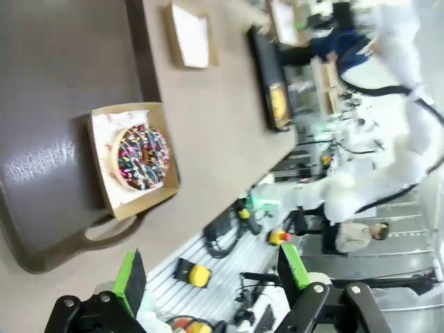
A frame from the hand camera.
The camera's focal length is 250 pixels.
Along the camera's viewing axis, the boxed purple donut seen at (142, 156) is 33 centimeters out.
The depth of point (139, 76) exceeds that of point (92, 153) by 7 centimeters.
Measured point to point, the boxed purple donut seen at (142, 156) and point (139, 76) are 14 centimeters apart.
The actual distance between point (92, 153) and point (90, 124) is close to 4 centimeters.
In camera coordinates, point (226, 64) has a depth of 65 centimeters.
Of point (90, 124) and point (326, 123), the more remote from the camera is point (326, 123).
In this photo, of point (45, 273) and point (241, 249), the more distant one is point (241, 249).
